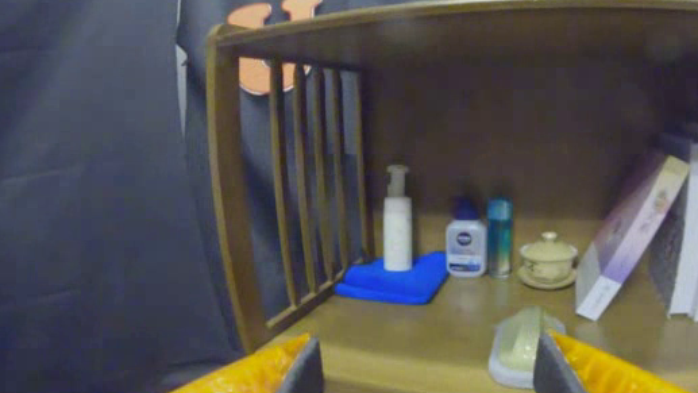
camera depth of the point at (x=103, y=305):
111.1 centimetres
camera depth of the point at (x=405, y=301):
57.1 centimetres
camera depth of the point at (x=116, y=319):
114.5 centimetres
